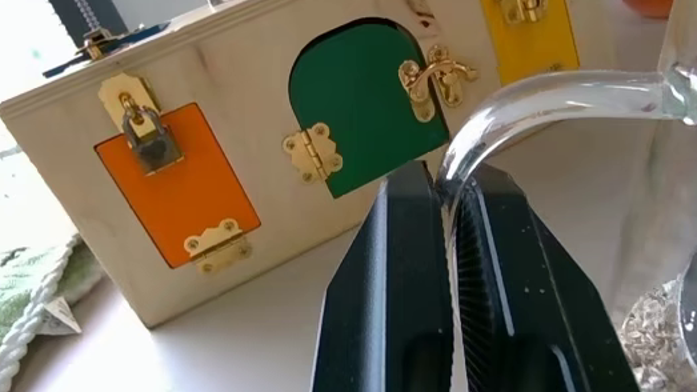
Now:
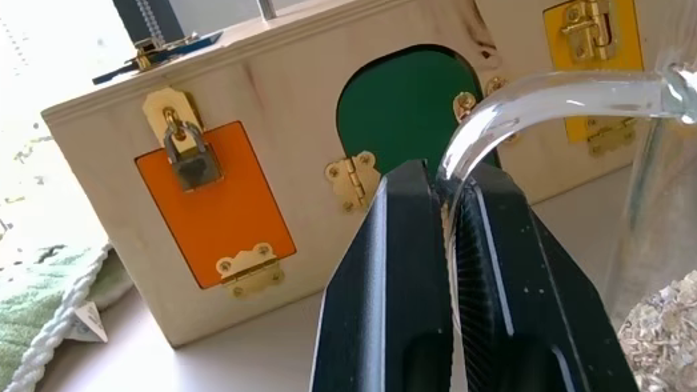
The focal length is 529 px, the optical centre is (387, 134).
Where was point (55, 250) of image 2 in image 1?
[16, 252]
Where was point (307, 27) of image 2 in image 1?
[253, 7]
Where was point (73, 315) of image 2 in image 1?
[44, 311]
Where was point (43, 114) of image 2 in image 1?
out of view
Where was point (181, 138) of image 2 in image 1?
[140, 122]
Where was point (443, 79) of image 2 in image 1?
[386, 49]
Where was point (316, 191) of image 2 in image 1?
[275, 164]
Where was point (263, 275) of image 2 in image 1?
[230, 250]
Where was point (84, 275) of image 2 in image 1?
[51, 271]
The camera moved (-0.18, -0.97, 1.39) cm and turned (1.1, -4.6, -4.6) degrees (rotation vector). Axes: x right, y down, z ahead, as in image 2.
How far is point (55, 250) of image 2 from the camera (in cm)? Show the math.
Match in image 1: (16, 252)
Lens distortion: too large to triangulate
Depth ≈ 31.5 cm
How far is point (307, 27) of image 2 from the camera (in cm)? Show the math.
Match in image 1: (253, 7)
Lens distortion: small
With the camera's turn undone = (253, 7) rotated by (-1.1, 4.6, 4.6) degrees = (308, 11)
Parallax in y = 11 - 27 = -16 px
Pixels from centre = 11 - 134 = -123 px
Depth = (focal length × move down - pixels from centre × move ahead) / parallax = (529 × (-0.97) - (-123) × 1.39) / (-16) = (-513.13 - (-170.97)) / (-16) = -342.16 / (-16) = 21.4 cm
